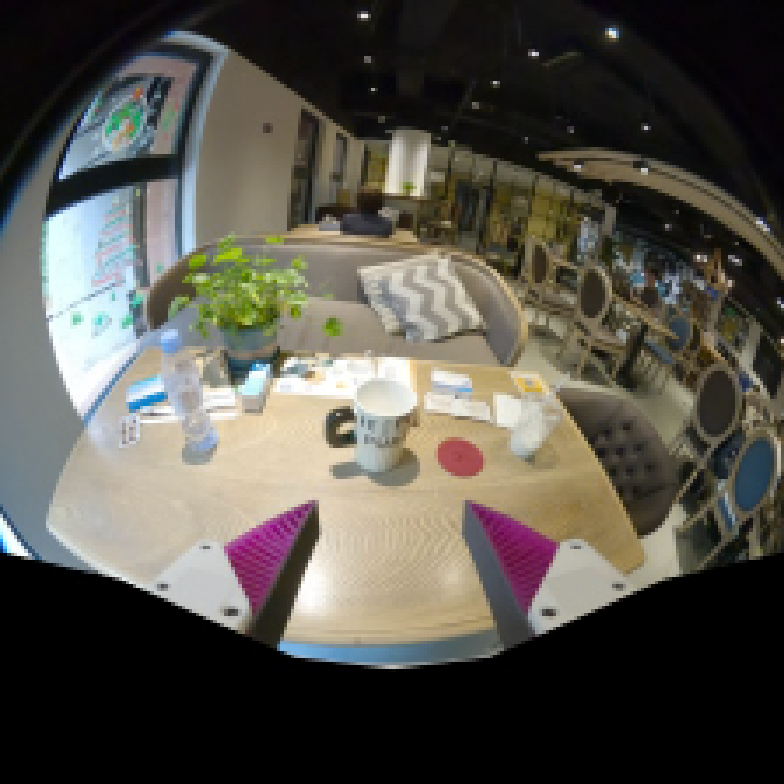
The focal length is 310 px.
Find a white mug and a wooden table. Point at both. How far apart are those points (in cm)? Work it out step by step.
White mug: pixel (383, 428), depth ~ 41.4 cm
Wooden table: pixel (351, 509), depth ~ 42.3 cm
Offset in the image plane ~ 13.1 cm
Depth offset = 42.3 - 41.4 = 0.9 cm
Straight-line distance = sqrt(offset in the image plane**2 + depth offset**2) = sqrt(13.1**2 + 0.9**2) = 13.1 cm
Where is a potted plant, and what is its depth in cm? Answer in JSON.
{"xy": [246, 299], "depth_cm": 52.3}
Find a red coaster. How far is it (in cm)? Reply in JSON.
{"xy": [460, 456], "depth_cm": 53.6}
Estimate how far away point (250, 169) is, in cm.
180.6
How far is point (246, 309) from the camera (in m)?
0.526
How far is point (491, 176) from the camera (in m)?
4.815
